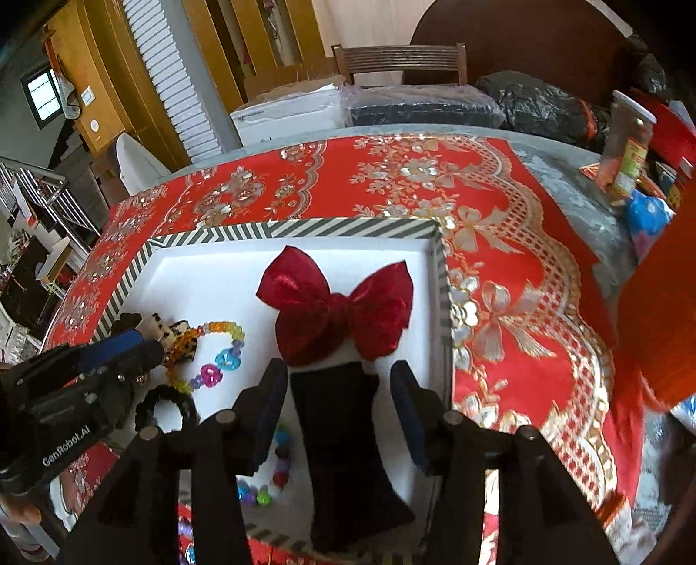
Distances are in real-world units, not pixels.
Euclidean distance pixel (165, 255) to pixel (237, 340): 18.5 cm.
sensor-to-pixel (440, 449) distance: 6.8 cm.
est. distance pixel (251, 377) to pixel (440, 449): 14.8 cm.
